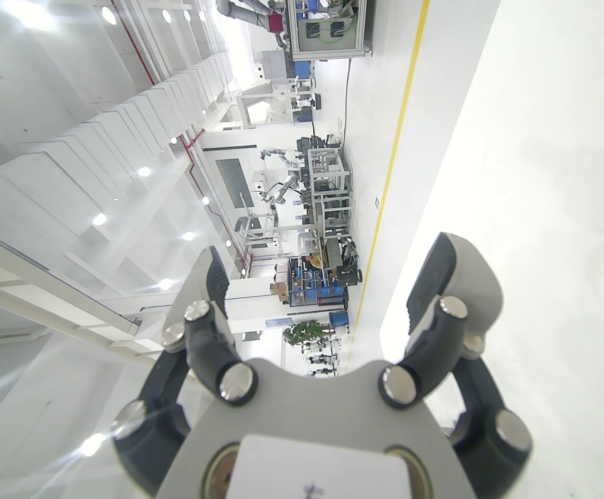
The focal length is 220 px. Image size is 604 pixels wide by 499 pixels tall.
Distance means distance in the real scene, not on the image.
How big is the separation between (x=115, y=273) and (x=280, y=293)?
3666mm

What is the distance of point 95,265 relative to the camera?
451.9 cm

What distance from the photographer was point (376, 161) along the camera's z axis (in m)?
2.60

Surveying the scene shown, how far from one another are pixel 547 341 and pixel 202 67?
7450 millimetres

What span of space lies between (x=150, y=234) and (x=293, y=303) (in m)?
3.99

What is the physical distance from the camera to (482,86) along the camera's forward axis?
0.22m

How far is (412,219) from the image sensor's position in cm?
181.6

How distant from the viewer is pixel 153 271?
5777mm

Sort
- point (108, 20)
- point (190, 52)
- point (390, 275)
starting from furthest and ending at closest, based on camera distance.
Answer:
point (190, 52), point (108, 20), point (390, 275)

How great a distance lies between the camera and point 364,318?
4277 millimetres

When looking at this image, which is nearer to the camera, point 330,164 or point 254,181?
point 330,164

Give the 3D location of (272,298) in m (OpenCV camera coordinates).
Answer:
(-0.795, 1.358, 6.365)

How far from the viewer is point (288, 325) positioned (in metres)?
6.41

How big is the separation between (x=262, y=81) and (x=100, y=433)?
9.17 metres

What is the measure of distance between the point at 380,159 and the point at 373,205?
67.0 cm

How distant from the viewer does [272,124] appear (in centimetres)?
643.5

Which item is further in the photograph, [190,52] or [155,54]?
[190,52]

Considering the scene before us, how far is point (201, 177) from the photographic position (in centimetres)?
680.8

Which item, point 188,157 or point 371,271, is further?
point 188,157

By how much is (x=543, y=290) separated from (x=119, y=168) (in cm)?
534.9

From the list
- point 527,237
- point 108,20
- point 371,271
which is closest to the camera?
point 527,237

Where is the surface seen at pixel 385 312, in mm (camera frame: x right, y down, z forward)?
(1157, 857, 2905)

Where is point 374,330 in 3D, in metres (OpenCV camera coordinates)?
(1.230, 1.333, 3.585)
